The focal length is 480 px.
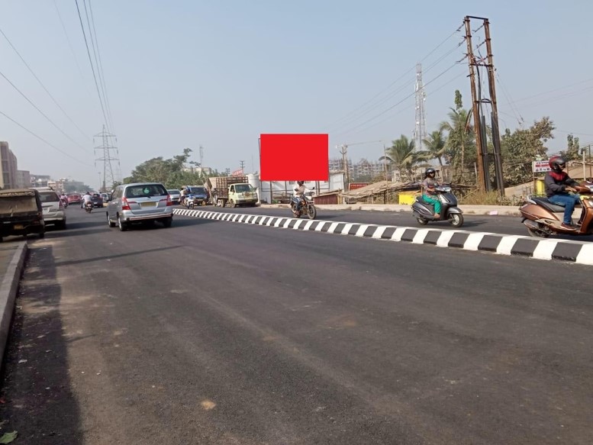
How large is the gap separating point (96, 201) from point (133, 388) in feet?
149

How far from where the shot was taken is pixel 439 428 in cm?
258

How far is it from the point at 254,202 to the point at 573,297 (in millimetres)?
31980

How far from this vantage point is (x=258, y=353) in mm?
3859

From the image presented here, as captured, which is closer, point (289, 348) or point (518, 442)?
point (518, 442)

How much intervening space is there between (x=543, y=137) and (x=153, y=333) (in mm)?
39360

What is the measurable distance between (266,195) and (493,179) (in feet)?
78.7

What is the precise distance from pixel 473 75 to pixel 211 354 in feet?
77.4

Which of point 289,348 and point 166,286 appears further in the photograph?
point 166,286

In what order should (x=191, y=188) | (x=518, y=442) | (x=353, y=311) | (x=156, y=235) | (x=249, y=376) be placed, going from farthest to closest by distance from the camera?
(x=191, y=188)
(x=156, y=235)
(x=353, y=311)
(x=249, y=376)
(x=518, y=442)

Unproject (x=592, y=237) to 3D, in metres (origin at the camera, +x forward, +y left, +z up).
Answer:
(8.65, -5.37, -0.26)

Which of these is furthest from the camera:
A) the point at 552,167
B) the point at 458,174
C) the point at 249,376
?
the point at 458,174

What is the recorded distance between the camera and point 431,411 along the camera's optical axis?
2.77 metres

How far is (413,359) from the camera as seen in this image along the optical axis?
3.56m

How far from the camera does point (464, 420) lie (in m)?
2.65

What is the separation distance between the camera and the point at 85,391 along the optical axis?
10.9 ft

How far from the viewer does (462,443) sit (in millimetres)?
2434

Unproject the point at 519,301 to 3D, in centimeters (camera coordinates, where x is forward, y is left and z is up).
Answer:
(503, -235, -84)

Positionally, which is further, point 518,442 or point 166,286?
point 166,286

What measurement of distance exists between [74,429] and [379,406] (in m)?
1.80

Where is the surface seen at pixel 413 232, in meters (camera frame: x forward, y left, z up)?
(10.79, -2.64, -0.22)

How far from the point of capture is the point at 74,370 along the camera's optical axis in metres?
3.72

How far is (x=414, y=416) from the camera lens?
8.93ft
